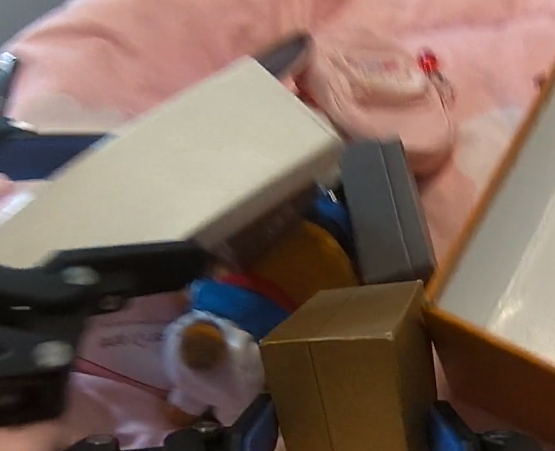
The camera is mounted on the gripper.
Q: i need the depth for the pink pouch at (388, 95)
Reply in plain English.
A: The pink pouch at (388, 95) is at a depth of 29.5 cm.
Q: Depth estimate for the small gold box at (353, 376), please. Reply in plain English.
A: As far as I can tell, the small gold box at (353, 376) is 11.6 cm from the camera.
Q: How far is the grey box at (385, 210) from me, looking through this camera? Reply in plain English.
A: The camera is separated from the grey box at (385, 210) by 22.2 cm.
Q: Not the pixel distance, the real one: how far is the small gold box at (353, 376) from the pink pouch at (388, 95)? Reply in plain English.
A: The pink pouch at (388, 95) lies at a distance from the small gold box at (353, 376) of about 22.1 cm.
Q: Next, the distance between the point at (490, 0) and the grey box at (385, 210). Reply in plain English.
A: distance from the point at (490, 0) to the grey box at (385, 210) is roughly 29.0 cm
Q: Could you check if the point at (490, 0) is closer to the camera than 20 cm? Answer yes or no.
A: no
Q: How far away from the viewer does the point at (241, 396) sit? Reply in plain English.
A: The distance from the camera to the point at (241, 396) comes out to 18.7 cm.
